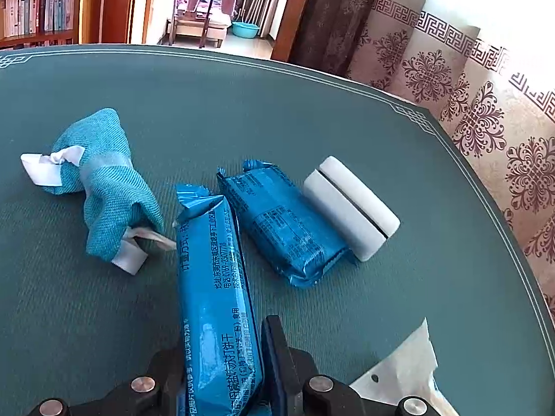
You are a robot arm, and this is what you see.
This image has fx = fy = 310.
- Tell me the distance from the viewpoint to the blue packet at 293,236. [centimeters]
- The depth is 17 cm.
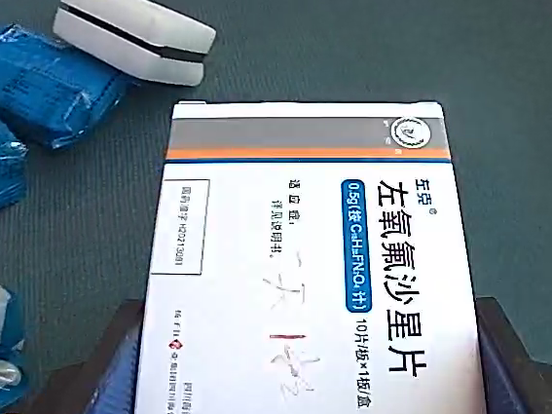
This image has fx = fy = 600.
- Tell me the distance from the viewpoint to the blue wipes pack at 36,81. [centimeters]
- The depth is 23 cm.
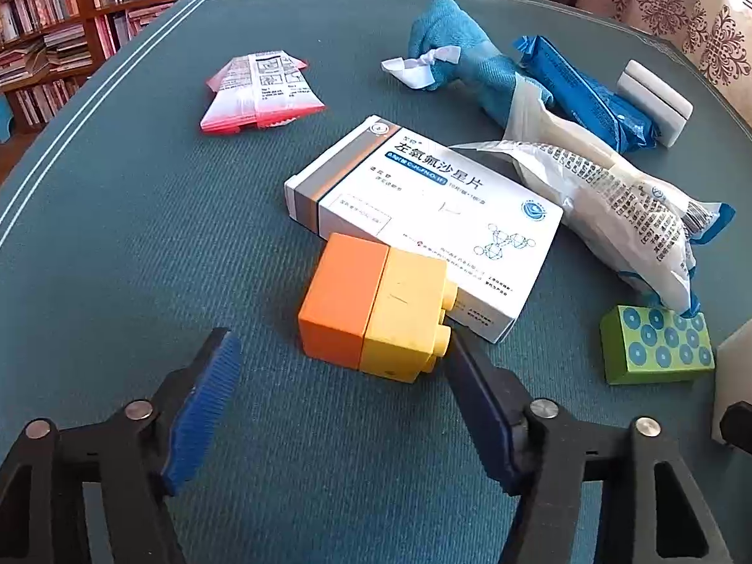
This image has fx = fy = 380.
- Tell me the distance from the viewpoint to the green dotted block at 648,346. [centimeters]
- The depth is 11 cm.
